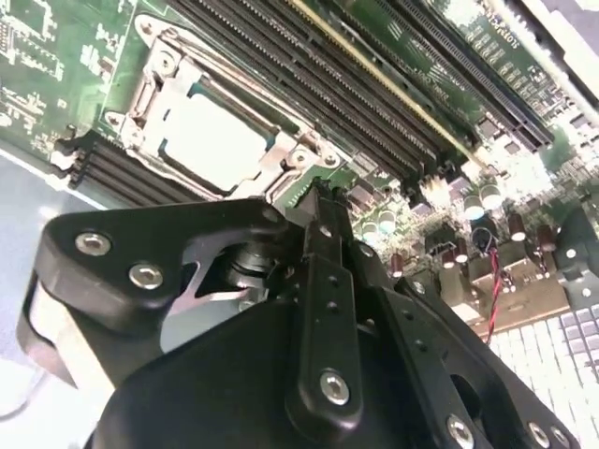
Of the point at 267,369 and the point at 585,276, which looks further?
the point at 585,276

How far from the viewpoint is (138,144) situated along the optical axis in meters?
0.19

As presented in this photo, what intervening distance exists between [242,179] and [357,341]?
0.415ft

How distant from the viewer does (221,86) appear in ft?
0.51

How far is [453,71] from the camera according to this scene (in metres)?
0.13

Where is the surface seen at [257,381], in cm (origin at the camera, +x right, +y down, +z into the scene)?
(-0.7, 2.8, 6.5)

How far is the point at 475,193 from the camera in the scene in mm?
172

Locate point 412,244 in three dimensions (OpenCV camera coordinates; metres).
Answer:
(0.063, 0.012, 0.205)

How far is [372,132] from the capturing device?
15.7 cm

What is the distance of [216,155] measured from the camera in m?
0.18

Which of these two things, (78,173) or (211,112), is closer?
(211,112)

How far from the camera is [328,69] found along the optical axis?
0.14 m

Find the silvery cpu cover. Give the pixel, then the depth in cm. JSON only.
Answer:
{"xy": [149, 93], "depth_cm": 16.2}

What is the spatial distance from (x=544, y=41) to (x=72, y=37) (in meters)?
0.17

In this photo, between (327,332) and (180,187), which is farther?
(180,187)

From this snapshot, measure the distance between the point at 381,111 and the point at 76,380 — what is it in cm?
13.4

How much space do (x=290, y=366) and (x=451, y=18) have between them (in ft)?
0.40

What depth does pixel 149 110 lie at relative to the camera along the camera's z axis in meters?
0.17
